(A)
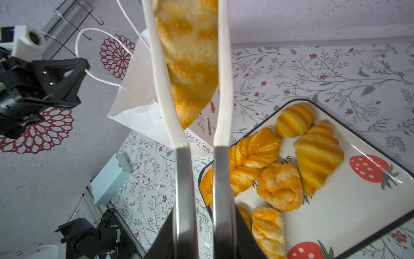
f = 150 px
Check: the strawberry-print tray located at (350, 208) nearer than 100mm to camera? no
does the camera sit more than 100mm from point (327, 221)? yes
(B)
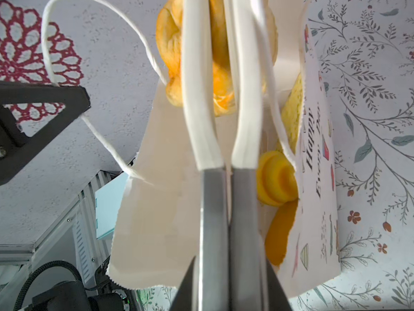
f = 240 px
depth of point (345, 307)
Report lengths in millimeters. 301mm
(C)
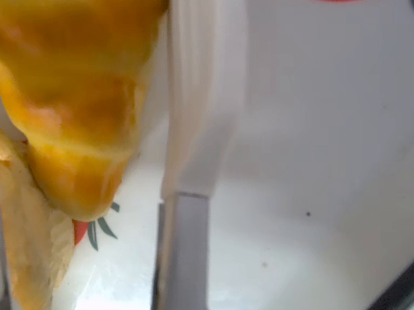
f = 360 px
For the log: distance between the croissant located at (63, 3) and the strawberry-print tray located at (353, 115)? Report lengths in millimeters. 96mm
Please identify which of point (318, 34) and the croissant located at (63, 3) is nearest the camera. the croissant located at (63, 3)
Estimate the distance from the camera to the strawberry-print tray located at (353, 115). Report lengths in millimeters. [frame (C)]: 134mm
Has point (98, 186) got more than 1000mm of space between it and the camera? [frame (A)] no
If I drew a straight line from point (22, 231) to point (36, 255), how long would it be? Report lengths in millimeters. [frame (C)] 9mm
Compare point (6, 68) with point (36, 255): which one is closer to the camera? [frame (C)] point (6, 68)
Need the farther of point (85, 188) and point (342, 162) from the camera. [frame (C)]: point (342, 162)
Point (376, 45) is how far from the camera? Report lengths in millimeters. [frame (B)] 363mm
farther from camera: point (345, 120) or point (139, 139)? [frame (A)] point (139, 139)
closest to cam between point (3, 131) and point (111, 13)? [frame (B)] point (3, 131)
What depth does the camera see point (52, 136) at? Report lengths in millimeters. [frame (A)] 527mm
